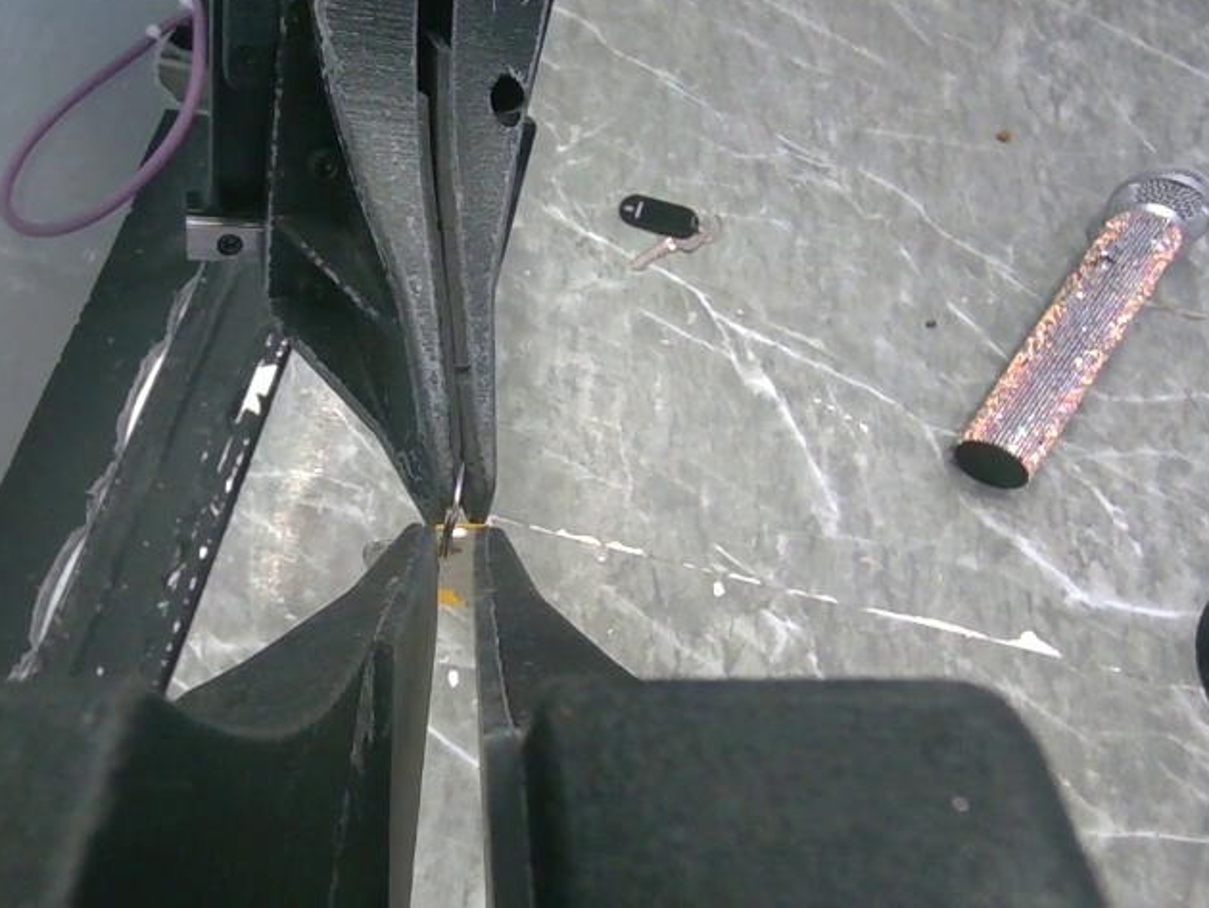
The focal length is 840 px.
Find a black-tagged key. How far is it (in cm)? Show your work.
Pixel: (651, 215)
Opposite edges: (621, 208), (699, 227)
Apparent span = sqrt((699 - 621)**2 + (227 - 208)**2) = 80 px
Real span ~ 4.9 cm
Distance from the camera = focal length * real span / apparent span = 840 * 4.9 / 80 = 51.5 cm
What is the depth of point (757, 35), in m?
0.565
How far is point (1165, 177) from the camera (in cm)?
47.0
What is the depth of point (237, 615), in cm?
41.8
